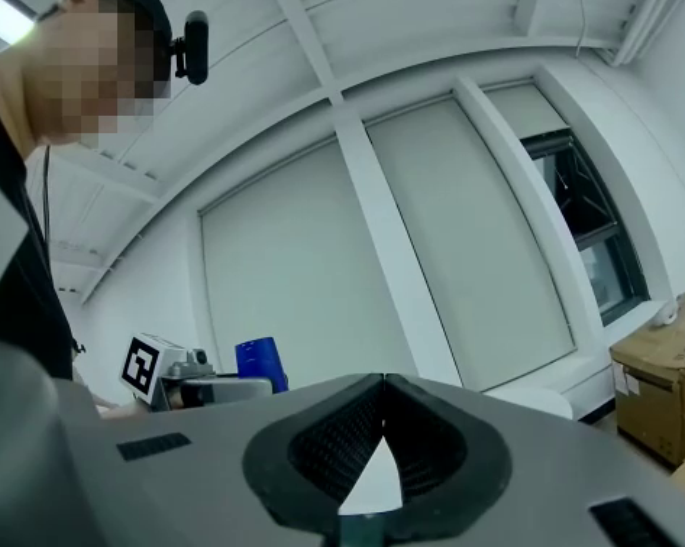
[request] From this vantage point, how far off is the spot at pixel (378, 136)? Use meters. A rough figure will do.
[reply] 1.55m
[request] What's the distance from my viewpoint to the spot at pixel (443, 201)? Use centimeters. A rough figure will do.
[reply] 132cm
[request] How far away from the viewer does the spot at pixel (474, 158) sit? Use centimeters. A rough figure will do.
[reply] 127cm
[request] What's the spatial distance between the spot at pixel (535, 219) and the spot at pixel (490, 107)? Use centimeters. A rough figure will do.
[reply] 86cm
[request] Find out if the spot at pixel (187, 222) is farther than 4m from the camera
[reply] no
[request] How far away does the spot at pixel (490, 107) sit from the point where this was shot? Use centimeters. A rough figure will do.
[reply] 108cm
